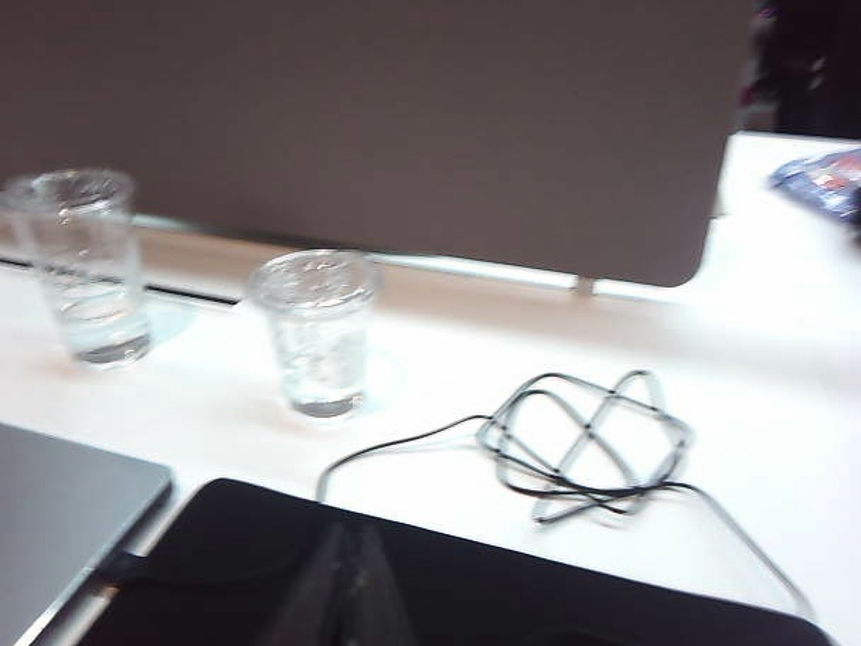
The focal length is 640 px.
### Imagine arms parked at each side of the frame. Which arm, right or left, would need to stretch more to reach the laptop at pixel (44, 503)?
right

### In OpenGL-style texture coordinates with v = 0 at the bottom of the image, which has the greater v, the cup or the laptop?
the cup

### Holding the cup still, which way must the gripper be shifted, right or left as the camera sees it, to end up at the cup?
left

